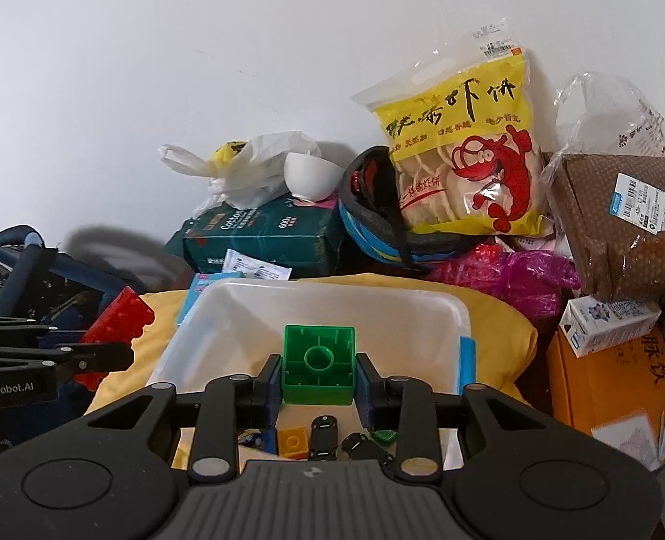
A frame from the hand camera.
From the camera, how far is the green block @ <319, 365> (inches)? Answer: Close to 5.1 inches.
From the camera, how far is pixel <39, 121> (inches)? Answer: Close to 26.7 inches.
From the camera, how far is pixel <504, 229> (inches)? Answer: Close to 15.8 inches.
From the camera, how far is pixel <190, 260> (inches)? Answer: Close to 24.1 inches.
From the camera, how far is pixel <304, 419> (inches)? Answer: Close to 15.2 inches.
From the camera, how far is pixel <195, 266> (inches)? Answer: Close to 24.3 inches.
